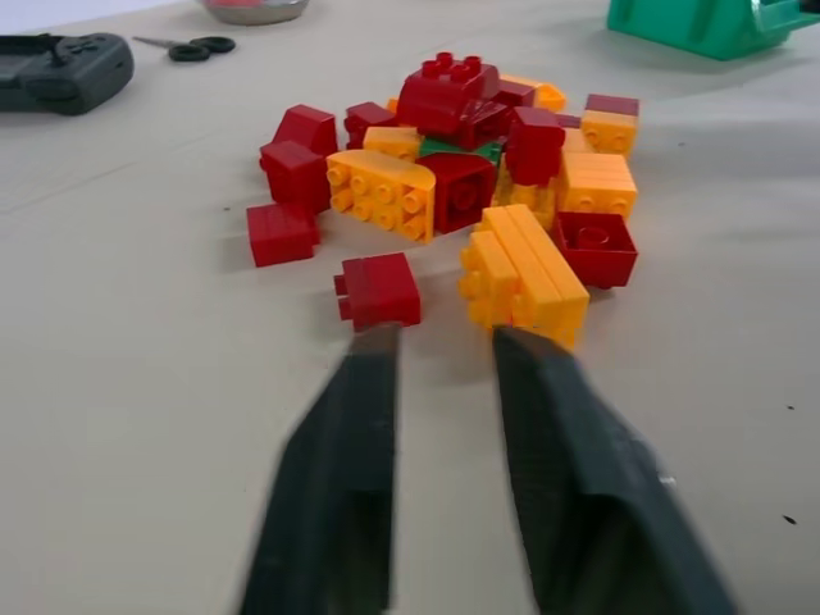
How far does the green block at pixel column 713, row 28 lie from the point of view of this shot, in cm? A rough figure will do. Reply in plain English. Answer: The camera depth at the green block at pixel column 713, row 28 is 45 cm.
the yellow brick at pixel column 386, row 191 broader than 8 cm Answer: Nope.
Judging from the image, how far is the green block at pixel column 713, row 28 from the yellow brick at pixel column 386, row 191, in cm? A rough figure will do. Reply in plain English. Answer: The real-world distance between the green block at pixel column 713, row 28 and the yellow brick at pixel column 386, row 191 is approximately 41 cm.
